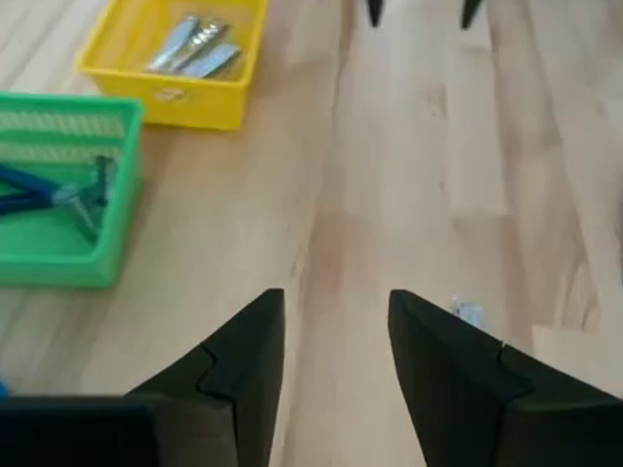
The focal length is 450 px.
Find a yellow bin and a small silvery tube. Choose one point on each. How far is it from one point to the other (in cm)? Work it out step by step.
Yellow bin: at (195, 102), depth ≈ 30.2 cm
Small silvery tube: at (186, 29), depth ≈ 37.8 cm
Gap across the image ≈ 8.9 cm
Depth gap = 37.8 - 30.2 = 7.6 cm
Straight-line distance = √(gap across the image² + depth gap²) = √(8.9² + 7.6²) = 11.7 cm
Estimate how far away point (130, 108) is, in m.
0.269
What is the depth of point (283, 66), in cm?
38.0
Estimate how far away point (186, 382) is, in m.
0.064
